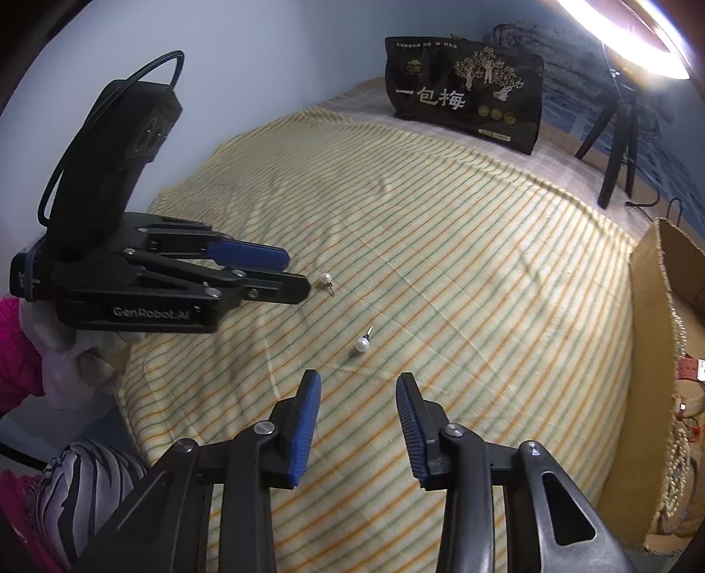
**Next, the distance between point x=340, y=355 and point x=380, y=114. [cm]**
Approx. 41.5 cm.

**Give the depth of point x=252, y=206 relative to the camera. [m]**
Approx. 0.277 m.

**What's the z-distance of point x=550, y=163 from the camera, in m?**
Approx. 0.262 m.

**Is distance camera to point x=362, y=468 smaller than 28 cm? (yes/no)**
Yes.

